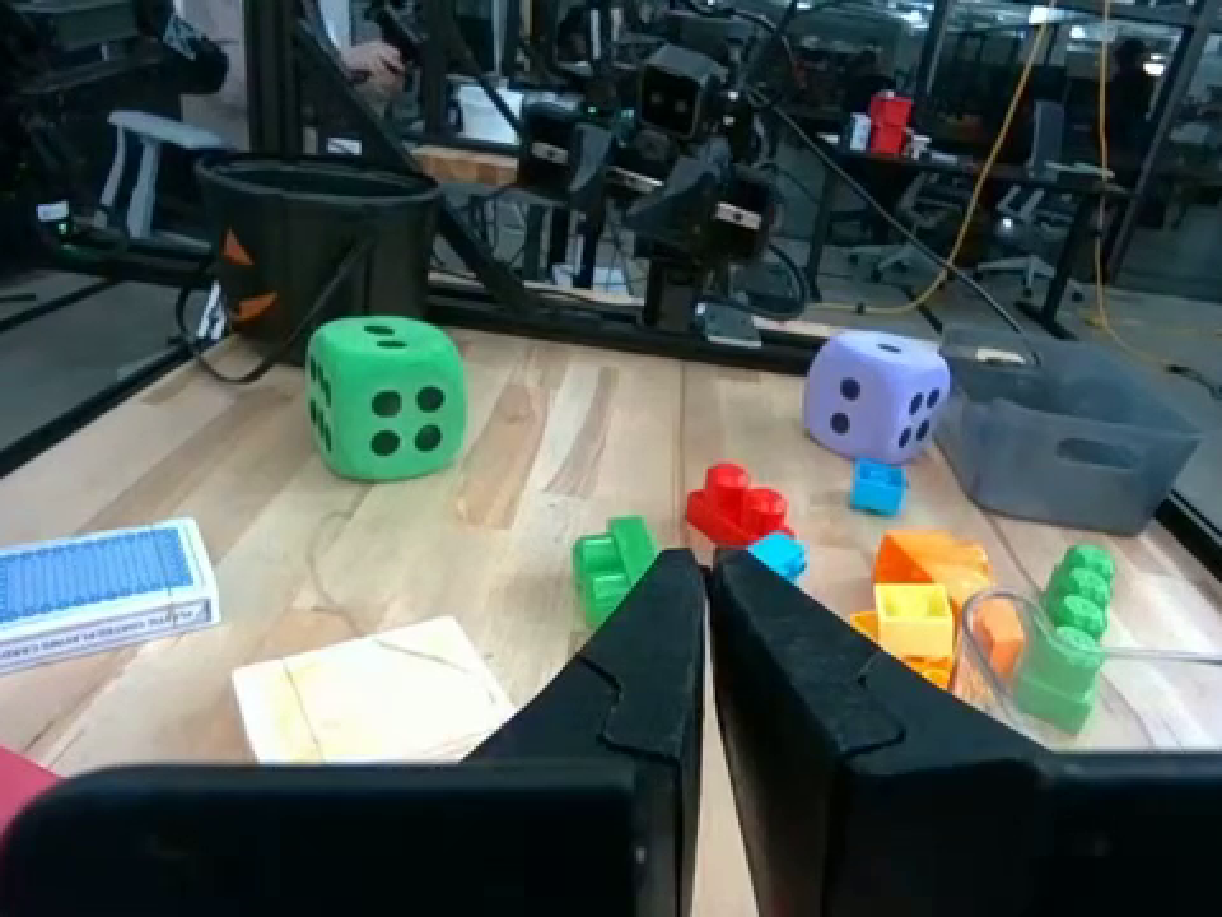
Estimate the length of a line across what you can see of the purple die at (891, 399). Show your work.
Actual size ≈ 9.7 cm
Endpoints: (809, 383), (939, 409)
Size in pixels = sqrt((939 - 809)^2 + (409 - 383)^2) = 133 px
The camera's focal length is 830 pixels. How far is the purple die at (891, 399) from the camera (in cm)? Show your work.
Distance = focal length * actual size / size in pixels = 830 * 9.7 / 133 = 60.5 cm
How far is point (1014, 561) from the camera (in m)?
0.524
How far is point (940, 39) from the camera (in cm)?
397.9
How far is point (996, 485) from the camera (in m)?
0.553
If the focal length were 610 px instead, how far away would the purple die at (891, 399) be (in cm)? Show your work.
Distance = focal length * actual size / size in pixels = 610 * 9.7 / 133 = 44.5 cm
